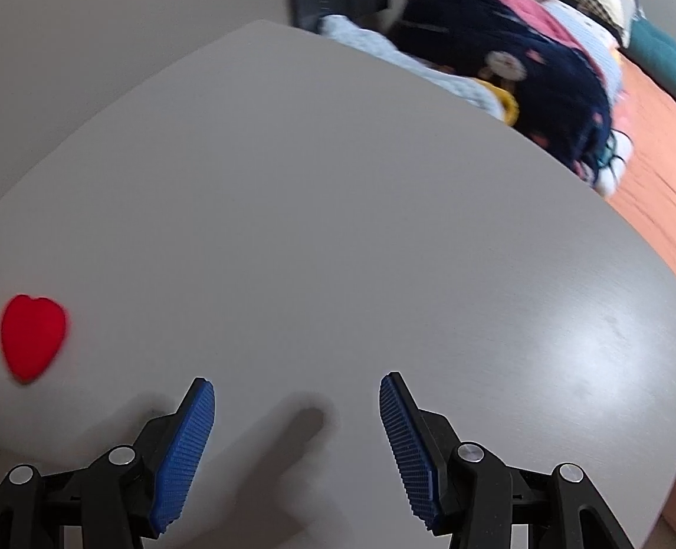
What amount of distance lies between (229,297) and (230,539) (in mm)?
110

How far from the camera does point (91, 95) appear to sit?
221 millimetres

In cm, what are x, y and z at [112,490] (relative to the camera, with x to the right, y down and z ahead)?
(-4.6, 4.5, 5.5)

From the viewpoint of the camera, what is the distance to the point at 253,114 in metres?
0.224

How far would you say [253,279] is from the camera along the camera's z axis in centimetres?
16.9

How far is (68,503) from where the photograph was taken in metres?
0.051

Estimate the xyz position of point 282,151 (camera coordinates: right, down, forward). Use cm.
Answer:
(-3.2, -7.4, 20.7)

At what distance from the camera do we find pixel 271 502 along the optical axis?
0.124 metres

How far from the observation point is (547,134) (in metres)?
0.324

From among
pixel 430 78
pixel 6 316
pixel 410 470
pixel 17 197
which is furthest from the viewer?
pixel 430 78

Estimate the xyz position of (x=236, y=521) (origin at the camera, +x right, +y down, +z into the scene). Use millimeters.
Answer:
(-39, 101, 119)

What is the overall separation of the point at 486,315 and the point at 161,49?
1.053 feet

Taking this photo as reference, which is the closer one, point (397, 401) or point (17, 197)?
point (397, 401)

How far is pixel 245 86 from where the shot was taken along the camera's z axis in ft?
0.787

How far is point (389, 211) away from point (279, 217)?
5.7 cm

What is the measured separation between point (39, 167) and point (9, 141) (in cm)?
3.8

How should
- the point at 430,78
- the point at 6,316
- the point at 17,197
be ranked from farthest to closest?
the point at 430,78 → the point at 17,197 → the point at 6,316

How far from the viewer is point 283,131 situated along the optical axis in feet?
0.707

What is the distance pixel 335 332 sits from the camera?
0.158 metres

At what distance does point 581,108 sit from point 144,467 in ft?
1.480

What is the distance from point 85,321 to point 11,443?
0.291 feet

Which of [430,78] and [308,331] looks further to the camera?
[430,78]

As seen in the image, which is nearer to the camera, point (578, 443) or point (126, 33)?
point (578, 443)
